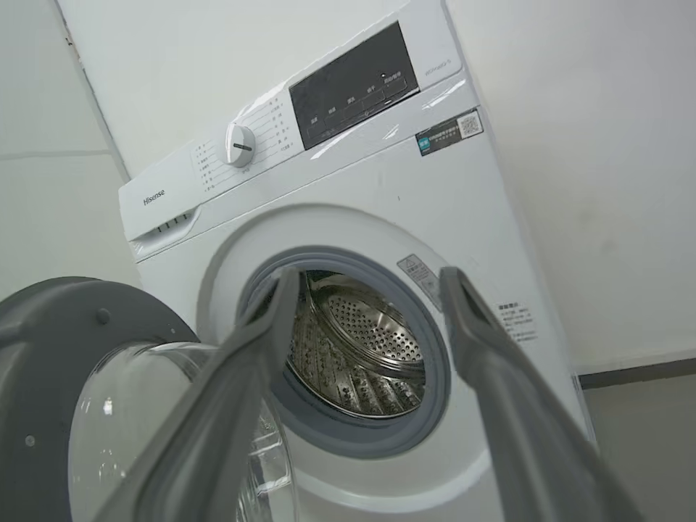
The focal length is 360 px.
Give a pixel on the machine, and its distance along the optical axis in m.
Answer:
[370,188], 0.414 m

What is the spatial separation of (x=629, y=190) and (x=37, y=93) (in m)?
1.884

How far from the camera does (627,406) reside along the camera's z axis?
2.666ft

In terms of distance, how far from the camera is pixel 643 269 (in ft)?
2.663

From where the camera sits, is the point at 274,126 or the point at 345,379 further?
the point at 345,379

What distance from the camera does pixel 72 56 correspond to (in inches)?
55.79

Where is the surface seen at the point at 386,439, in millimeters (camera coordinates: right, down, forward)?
(57, 269, 536)

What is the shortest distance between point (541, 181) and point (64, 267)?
4.745 ft

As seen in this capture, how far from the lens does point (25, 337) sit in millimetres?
300

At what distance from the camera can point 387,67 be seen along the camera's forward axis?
382mm

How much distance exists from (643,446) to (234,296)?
0.871m

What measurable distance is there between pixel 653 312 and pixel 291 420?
881mm

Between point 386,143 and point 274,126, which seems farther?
point 274,126

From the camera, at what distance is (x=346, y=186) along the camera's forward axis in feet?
1.402

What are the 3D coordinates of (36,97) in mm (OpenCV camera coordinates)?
(-1114, -585, 1260)

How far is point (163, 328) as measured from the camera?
0.453 meters

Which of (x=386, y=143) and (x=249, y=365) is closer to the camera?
(x=249, y=365)

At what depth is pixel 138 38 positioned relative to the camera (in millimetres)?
1278
